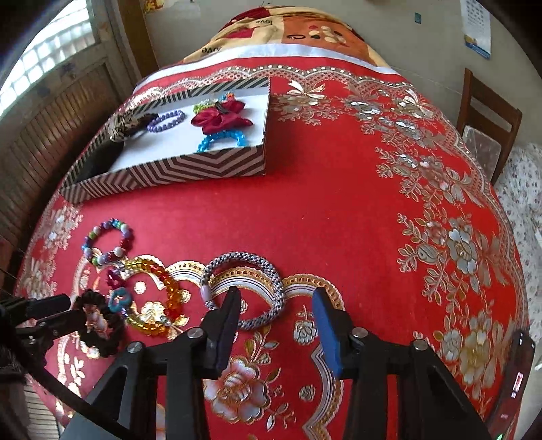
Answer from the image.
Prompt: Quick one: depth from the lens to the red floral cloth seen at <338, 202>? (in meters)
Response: Looks like 0.174 meters.

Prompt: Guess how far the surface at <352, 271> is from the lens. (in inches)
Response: Roughly 5.6 inches.

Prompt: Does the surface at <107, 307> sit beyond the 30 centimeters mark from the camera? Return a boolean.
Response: false

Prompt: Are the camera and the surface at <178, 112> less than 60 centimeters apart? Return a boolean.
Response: true

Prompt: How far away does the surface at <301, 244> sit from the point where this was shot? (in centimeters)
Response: It's roughly 15.7 centimeters from the lens.

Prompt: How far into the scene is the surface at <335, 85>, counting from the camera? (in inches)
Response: Around 11.9 inches.

